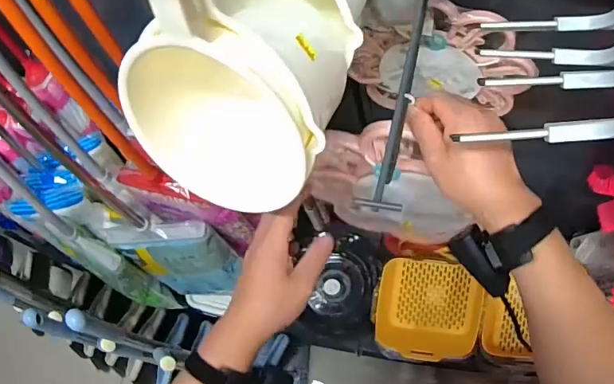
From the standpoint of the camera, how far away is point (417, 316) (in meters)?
1.138

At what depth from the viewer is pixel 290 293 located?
1.517ft

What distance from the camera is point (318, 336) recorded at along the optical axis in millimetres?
1264

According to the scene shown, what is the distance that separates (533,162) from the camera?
1061mm

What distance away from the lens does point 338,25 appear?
37.4 centimetres

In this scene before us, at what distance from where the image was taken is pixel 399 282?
1143 mm

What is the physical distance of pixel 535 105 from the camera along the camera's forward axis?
2.939 feet

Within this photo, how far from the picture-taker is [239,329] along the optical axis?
443 millimetres

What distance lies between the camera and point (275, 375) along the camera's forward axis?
0.466 metres
